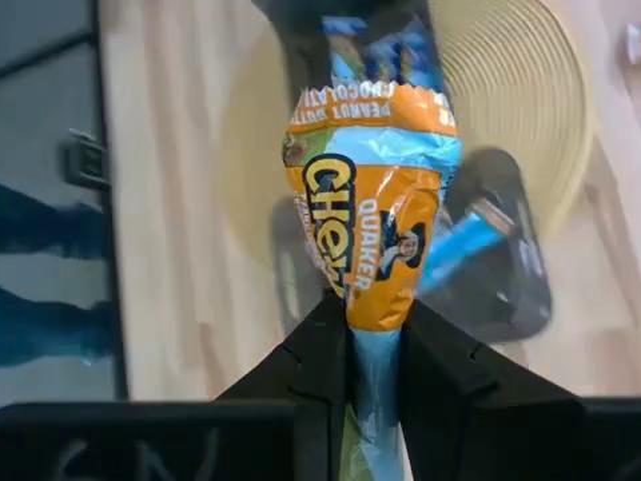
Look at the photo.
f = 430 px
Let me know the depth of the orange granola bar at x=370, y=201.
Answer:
~78 mm.
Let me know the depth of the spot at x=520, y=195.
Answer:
~312 mm.
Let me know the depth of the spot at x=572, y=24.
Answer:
~380 mm.
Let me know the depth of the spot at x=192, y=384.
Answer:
~458 mm.
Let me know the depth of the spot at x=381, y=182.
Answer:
~77 mm.
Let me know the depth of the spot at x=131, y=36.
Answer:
~555 mm.
